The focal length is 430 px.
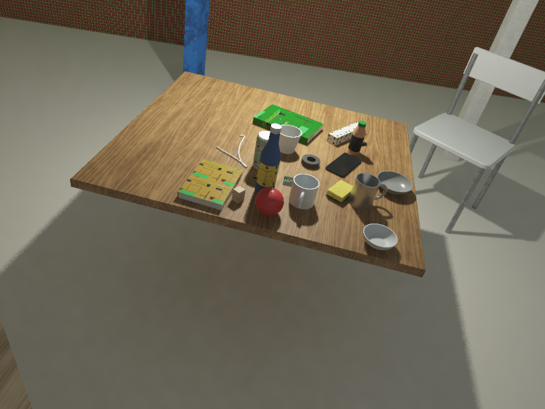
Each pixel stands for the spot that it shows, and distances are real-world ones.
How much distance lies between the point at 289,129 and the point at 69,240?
1.096 meters

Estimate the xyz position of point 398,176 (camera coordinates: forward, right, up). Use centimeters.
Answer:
(151.9, 44.5, 10.0)

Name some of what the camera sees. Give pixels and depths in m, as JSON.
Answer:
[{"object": "mug", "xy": [302, 194], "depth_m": 1.261}, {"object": "bowl", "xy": [379, 236], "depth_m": 1.266}, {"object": "book", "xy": [210, 185], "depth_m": 1.299}, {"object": "block", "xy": [238, 194], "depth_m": 1.266}]

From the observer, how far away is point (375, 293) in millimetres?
1950

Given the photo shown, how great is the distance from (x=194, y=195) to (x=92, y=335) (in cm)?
72.6

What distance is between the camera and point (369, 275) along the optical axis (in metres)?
2.033

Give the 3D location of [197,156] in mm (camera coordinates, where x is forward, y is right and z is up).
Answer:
(1452, -251, 162)

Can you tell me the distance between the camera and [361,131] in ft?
5.174

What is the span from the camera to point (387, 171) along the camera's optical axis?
1.518m

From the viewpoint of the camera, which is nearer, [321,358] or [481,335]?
[321,358]

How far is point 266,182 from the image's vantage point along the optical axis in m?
1.298

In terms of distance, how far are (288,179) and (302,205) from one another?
0.154m

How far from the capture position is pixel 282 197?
48.85 inches

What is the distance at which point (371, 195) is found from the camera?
1333 millimetres

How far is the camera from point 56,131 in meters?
2.557

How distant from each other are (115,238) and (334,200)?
3.564 feet

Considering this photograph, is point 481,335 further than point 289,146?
Yes
